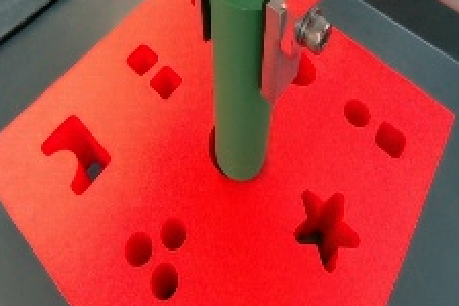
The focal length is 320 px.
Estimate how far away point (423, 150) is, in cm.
21.0
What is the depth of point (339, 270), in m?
0.175
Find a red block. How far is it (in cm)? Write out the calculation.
Position in the image: (111, 177)
Opposite edges: (12, 121), (399, 269)
Span in pixels = √((399 − 12)² + (269 − 121)²) = 414 px
True span ≈ 24.7 cm
Depth = focal length × true span ÷ span in pixels = 320 × 24.7 ÷ 414 = 19.1 cm
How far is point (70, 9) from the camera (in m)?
0.318
